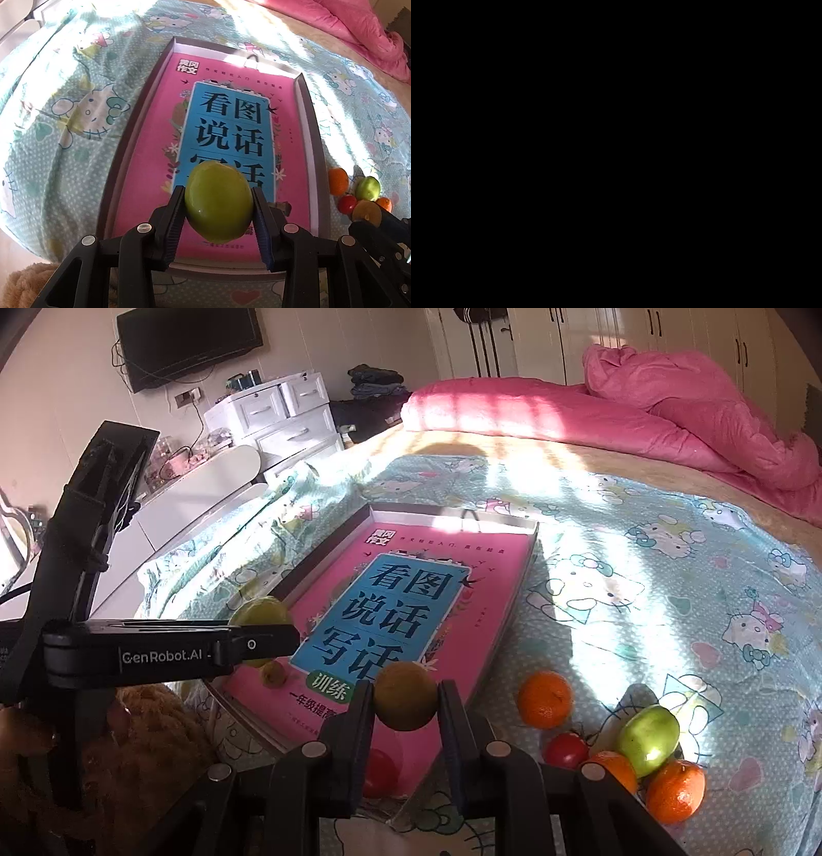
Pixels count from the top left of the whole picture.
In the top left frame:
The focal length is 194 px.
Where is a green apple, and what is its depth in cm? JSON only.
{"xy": [218, 203], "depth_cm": 9.6}
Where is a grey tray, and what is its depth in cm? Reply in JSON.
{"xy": [315, 146], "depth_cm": 23.3}
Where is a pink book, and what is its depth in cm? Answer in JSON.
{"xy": [224, 127], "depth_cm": 23.6}
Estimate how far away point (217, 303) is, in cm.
14.7
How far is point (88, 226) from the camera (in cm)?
14.7
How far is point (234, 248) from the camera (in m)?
0.168
